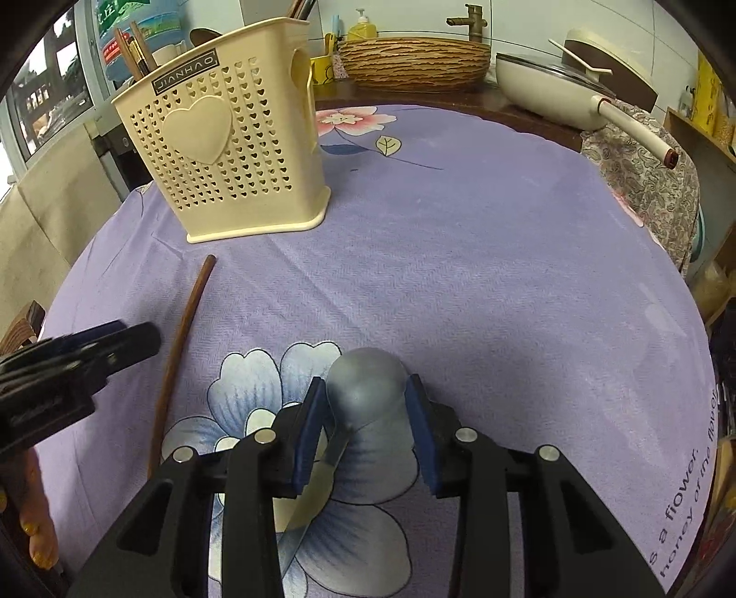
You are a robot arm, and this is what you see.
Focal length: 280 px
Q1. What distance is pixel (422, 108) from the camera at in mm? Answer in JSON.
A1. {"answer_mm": 370}

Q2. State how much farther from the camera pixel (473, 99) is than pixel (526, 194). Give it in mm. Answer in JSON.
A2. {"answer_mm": 249}

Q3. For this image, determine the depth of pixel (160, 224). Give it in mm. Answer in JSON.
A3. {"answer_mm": 243}

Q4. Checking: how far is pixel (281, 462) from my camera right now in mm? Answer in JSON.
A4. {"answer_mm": 68}

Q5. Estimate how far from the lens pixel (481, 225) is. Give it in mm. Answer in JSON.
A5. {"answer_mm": 184}

